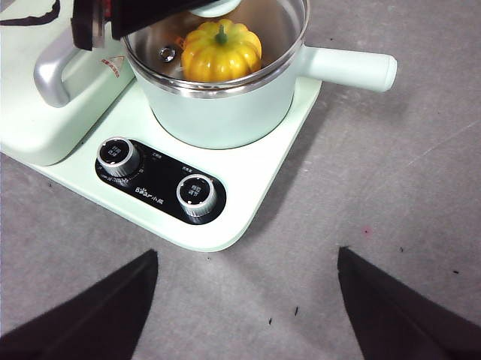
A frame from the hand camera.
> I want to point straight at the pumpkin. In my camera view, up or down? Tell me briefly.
Up, in its own frame.
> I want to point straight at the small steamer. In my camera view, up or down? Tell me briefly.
Up, in its own frame.
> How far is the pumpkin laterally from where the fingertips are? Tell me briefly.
It comes to 0.023m to the left.
